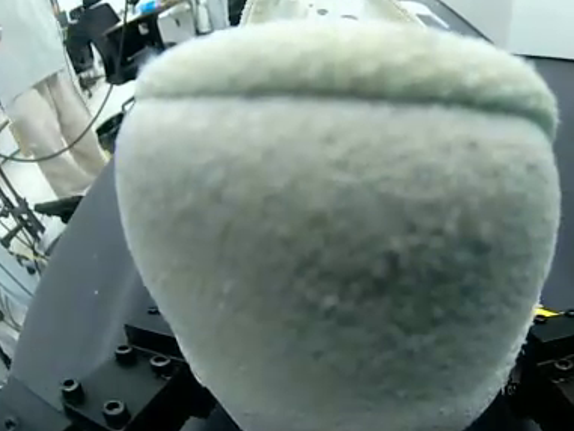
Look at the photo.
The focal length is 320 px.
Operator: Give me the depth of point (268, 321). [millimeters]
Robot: 45 mm
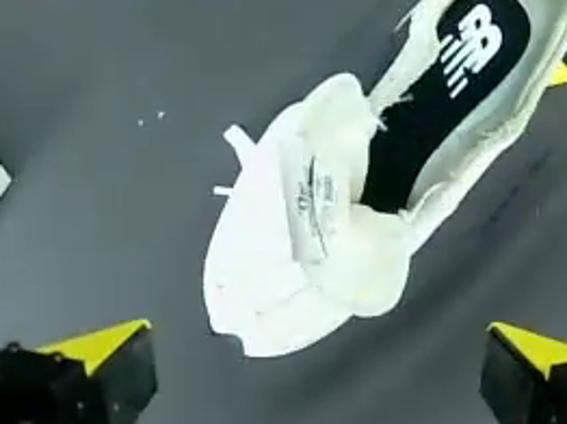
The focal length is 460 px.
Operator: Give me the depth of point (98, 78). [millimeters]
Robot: 286 mm
